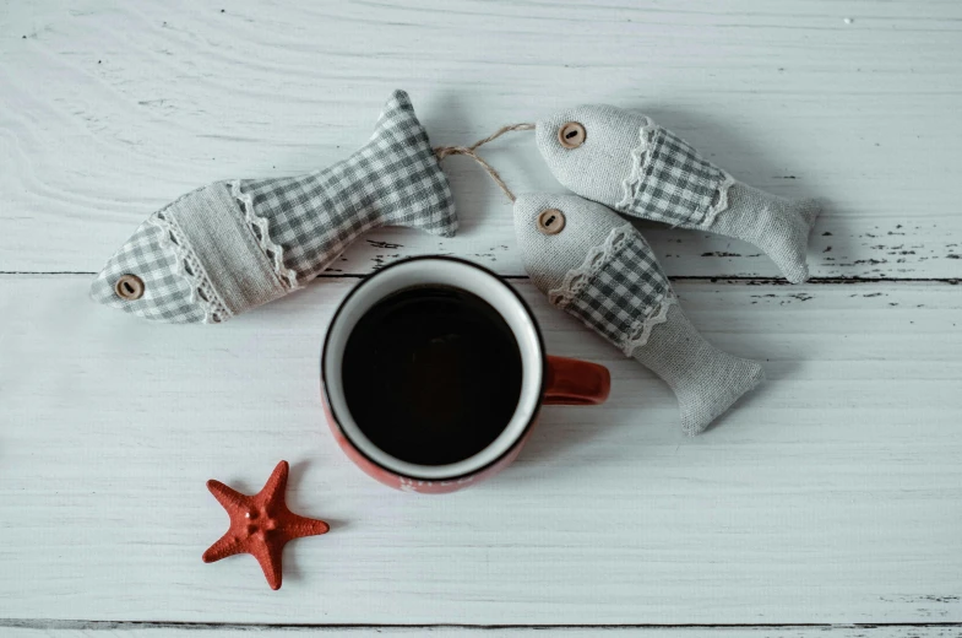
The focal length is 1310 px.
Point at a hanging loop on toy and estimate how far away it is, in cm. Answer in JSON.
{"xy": [479, 158], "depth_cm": 57.0}
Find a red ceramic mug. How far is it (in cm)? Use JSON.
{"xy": [532, 374], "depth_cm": 50.0}
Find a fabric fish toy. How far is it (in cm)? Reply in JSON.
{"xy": [277, 228], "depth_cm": 53.5}
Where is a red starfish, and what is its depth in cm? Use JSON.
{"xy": [260, 524], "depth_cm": 54.0}
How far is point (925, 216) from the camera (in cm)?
58.0
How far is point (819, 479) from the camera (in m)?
0.56
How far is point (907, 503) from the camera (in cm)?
56.6
